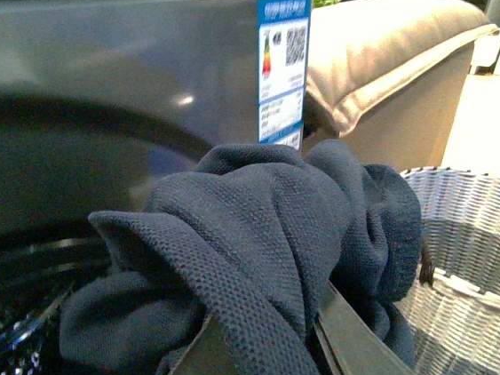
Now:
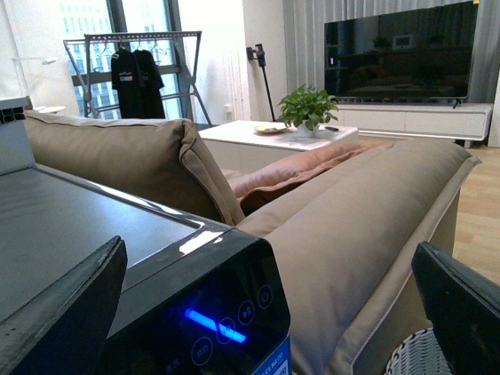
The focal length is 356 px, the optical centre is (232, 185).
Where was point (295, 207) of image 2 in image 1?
hidden
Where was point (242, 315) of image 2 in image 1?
out of view
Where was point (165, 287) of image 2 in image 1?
out of view
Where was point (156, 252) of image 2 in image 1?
out of view
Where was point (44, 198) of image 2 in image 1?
out of view
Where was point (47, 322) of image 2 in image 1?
on the gripper
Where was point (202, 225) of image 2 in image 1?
out of view
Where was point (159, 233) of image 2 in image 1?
out of view
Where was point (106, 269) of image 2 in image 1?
on the gripper
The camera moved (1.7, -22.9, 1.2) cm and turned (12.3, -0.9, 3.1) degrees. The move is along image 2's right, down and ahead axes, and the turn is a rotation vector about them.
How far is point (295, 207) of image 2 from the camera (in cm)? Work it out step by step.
Match in image 1: hidden, so can't triangulate
Depth by eye ≈ 74.5 cm
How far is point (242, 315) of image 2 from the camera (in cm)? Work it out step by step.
Match in image 1: out of view, so can't triangulate
Depth by eye ≈ 26.0 cm
